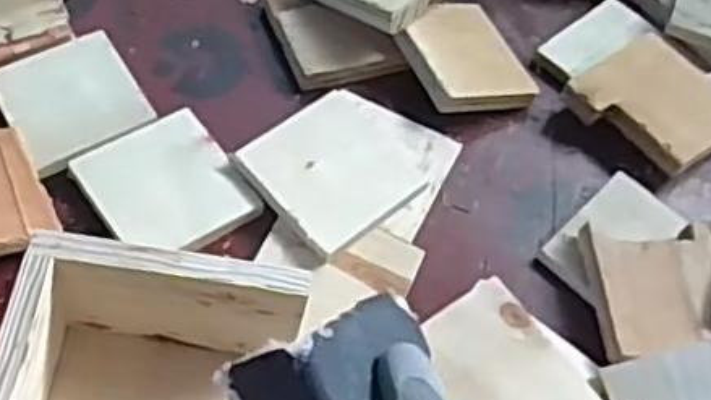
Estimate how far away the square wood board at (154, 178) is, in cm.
58.8
